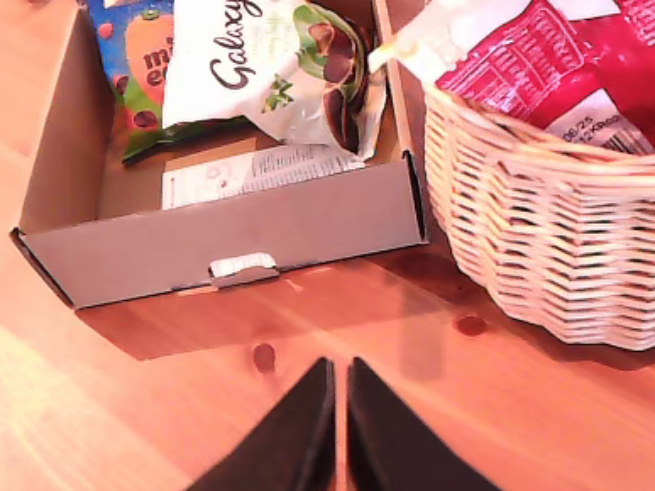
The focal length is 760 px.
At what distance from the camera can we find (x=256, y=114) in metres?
0.44

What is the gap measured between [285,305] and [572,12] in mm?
206

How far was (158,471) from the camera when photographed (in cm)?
34.9

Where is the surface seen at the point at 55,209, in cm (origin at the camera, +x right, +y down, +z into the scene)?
(-13.9, -1.9, 39.1)

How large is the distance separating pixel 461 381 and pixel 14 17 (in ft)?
1.63

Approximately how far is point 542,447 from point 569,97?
146 mm

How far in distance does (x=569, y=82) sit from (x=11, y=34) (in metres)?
0.50

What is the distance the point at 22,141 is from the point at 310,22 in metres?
0.22

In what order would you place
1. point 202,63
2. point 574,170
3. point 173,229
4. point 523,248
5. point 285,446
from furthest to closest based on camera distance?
point 202,63 → point 173,229 → point 523,248 → point 574,170 → point 285,446

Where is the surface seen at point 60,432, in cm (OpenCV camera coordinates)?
(-12.8, 8.9, 37.1)

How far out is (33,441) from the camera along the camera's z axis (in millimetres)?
371

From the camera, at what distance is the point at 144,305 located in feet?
1.35

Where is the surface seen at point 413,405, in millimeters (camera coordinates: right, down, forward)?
(39, 71, 345)

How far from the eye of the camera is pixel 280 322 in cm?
38.7

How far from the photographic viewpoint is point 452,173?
1.012ft

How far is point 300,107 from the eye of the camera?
442 millimetres

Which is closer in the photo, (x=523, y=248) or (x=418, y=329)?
(x=523, y=248)

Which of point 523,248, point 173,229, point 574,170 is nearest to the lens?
point 574,170

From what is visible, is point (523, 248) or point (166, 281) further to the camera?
point (166, 281)

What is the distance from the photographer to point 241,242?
38.1cm

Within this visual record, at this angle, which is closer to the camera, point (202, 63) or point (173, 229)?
point (173, 229)

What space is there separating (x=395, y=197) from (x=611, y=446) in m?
0.14

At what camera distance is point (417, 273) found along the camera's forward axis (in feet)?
1.28
